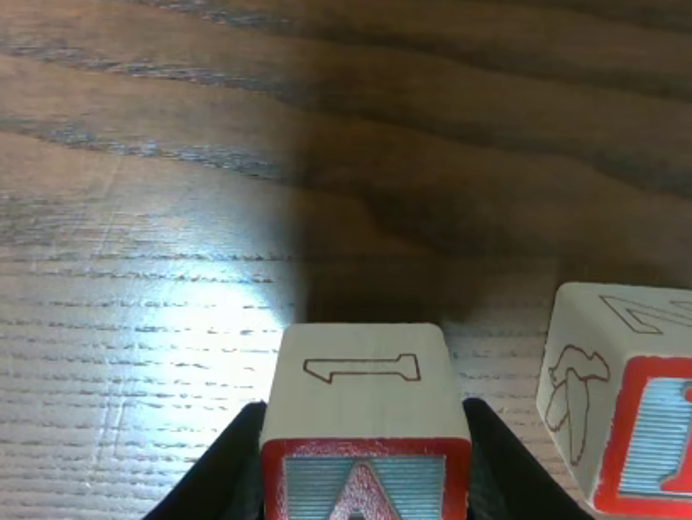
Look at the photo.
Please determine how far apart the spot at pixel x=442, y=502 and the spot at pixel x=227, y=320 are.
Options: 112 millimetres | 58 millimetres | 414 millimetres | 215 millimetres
58 millimetres
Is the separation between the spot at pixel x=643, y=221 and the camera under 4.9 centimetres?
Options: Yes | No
No
